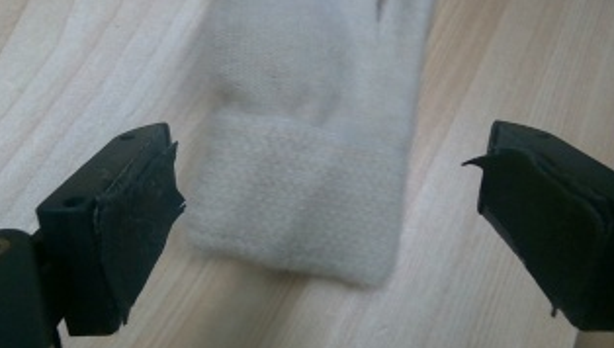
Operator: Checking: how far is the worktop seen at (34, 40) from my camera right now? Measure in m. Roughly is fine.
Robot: I'd say 0.16 metres.
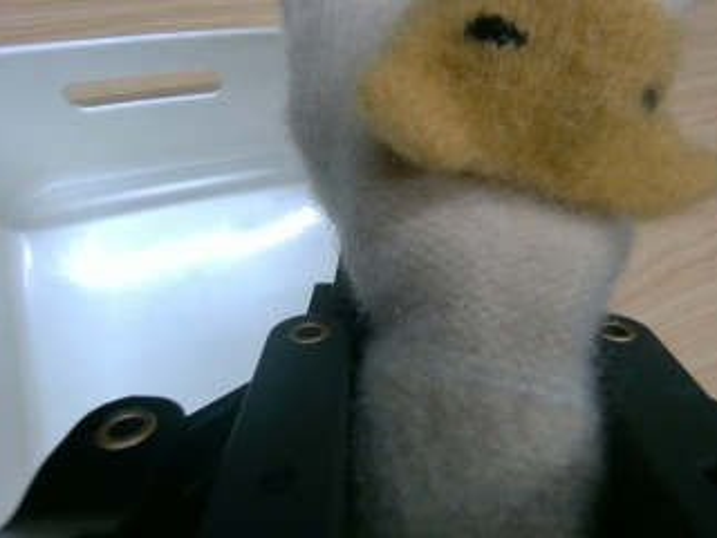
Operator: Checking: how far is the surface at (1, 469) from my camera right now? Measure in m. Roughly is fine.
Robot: I'd say 0.25 metres.
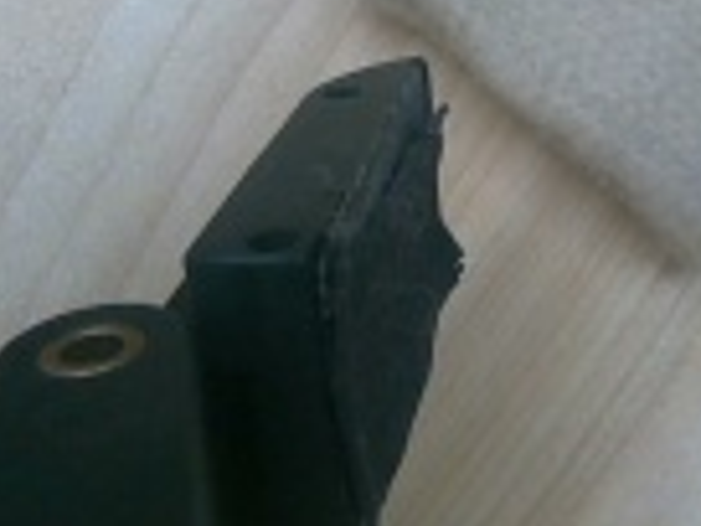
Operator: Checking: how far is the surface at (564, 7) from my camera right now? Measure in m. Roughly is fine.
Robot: I'd say 0.16 metres.
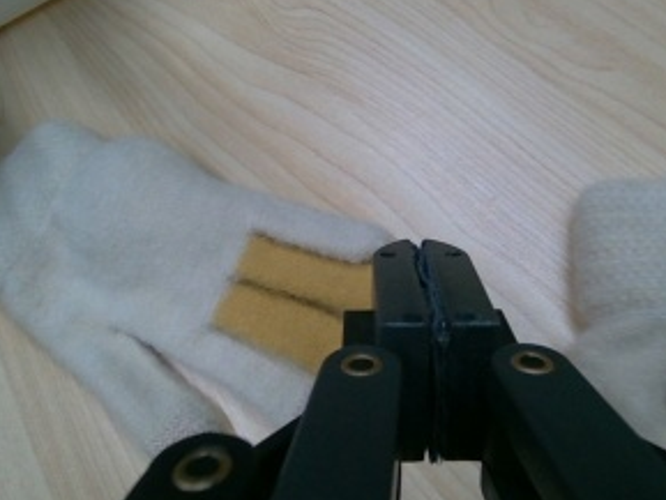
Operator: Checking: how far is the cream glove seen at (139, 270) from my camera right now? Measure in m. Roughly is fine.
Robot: I'd say 0.20 metres.
